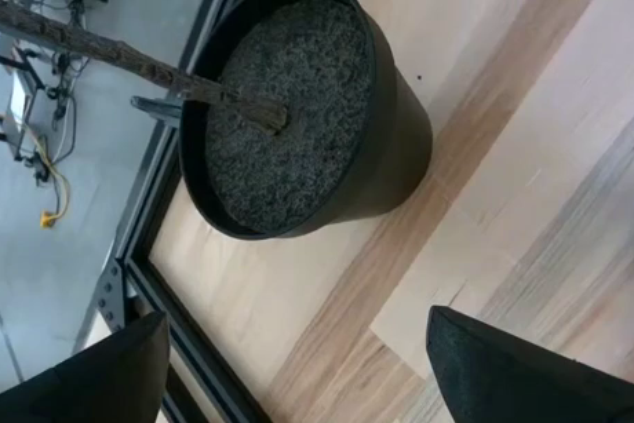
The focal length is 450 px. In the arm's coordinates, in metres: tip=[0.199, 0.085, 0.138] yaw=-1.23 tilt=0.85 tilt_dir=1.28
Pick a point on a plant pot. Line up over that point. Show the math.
Plant pot: at (291, 115)
Where the gripper would land: (488, 313)
Offset right in the image: about -0.059 m
Offset up in the image: about 0.095 m
Image right, in the arm's axes = (cos(yaw), sin(yaw)) = (cos(-1.23), sin(-1.23)) = (0.334, -0.942)
Image up, in the arm's axes = (-sin(yaw), cos(yaw)) = (0.942, 0.334)
Move = offset right * image right + offset up * image up = -0.059 * (0.334, -0.942) + 0.095 * (0.942, 0.334) = (0.070, 0.087) m
Goal = tip + move = (0.199, 0.085) + (0.070, 0.087) = (0.269, 0.172) m
Distance to move = sqrt(0.070^2 + 0.087^2) = 0.112 m
Lined up before moving (within 0.02 m)? 0.112 >= 0.02, so no
